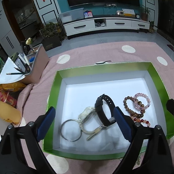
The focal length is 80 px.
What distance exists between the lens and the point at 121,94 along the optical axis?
0.219 metres

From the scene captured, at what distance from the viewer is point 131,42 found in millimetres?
356

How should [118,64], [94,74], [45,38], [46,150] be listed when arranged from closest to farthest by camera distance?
1. [46,150]
2. [118,64]
3. [94,74]
4. [45,38]

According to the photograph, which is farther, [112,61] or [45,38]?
[45,38]

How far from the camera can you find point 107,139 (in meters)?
0.162

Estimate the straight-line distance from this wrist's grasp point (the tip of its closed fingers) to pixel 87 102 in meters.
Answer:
0.095

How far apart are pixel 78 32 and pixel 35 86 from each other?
1525 millimetres

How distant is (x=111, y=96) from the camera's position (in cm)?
22.2

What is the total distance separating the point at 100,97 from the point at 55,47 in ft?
5.275

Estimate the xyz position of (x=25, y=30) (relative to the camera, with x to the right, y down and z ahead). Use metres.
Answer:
(-2.039, -1.894, 1.664)

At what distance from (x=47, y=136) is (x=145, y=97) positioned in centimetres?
26.9

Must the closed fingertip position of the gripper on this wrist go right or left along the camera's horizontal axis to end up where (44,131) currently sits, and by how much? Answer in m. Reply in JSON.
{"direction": "left", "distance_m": 0.041}

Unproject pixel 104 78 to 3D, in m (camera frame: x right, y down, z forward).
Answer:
(0.050, -0.025, 0.239)

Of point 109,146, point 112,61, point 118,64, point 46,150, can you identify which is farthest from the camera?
point 112,61

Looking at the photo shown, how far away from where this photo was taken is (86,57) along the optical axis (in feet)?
1.115

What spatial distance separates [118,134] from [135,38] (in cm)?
177.8

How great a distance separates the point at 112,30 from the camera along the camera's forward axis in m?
1.383

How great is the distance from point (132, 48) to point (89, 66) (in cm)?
29.4

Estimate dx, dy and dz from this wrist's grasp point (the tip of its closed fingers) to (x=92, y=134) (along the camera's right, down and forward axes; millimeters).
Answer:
(18, 78, 33)

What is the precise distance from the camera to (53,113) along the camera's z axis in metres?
0.102

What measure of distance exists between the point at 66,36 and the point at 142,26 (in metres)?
1.795

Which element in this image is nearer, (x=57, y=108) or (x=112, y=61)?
(x=57, y=108)

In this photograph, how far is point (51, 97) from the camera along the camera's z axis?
17.2 cm

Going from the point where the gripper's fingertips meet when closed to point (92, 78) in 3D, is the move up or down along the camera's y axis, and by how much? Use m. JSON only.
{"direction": "up", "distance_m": 0.057}

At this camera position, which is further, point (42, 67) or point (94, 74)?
point (42, 67)

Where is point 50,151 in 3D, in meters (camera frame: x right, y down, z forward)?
(-0.072, 0.131, 0.115)

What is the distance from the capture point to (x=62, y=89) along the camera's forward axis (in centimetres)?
23.6
